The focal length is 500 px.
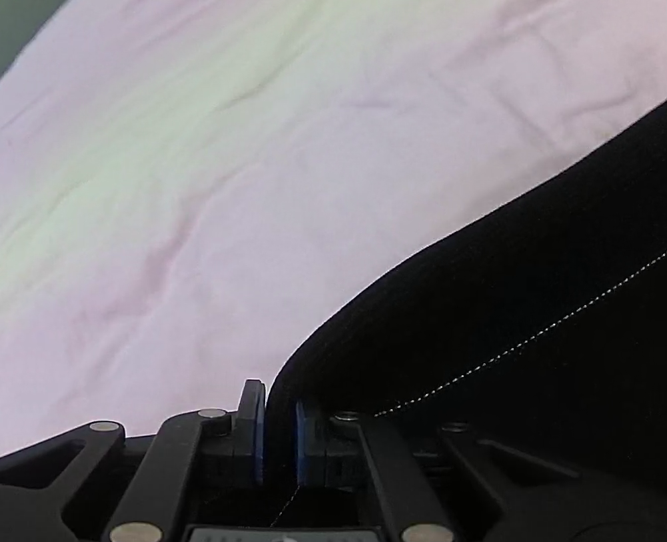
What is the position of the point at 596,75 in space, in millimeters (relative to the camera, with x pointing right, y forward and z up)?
(156, 246, 113)

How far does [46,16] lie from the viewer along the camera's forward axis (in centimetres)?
77.5

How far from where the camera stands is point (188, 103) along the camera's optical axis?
0.417 meters

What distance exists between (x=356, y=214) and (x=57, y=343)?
246 mm

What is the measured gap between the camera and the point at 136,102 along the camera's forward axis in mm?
459

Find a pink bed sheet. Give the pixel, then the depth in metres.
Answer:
(214, 95), 0.404 metres

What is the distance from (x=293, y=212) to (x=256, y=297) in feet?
0.187

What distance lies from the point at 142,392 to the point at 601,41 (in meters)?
0.358

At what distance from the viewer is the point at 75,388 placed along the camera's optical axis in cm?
30.1

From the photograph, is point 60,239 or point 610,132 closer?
point 610,132

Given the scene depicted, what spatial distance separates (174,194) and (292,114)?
10.8cm

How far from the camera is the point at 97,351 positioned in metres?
0.311

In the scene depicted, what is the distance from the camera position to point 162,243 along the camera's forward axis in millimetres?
338

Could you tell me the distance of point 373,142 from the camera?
293mm

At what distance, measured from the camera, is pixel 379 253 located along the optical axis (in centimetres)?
25.2

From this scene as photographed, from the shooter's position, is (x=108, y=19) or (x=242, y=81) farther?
(x=108, y=19)

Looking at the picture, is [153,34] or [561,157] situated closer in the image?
[561,157]

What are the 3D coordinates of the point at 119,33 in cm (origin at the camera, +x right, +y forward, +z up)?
(-25.3, 51.1, 29.0)
